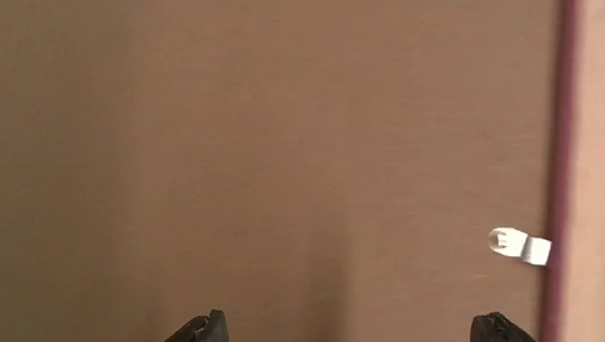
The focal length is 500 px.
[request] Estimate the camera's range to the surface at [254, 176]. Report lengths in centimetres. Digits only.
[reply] 15.2
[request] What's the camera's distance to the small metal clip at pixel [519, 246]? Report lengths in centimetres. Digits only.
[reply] 14.7
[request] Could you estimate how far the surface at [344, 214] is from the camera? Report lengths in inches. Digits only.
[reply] 5.9
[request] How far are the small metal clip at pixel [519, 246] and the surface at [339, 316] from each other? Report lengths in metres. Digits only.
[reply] 0.059
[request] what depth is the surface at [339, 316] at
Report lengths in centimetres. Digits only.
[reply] 14.6
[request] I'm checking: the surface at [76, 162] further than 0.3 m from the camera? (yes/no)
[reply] No
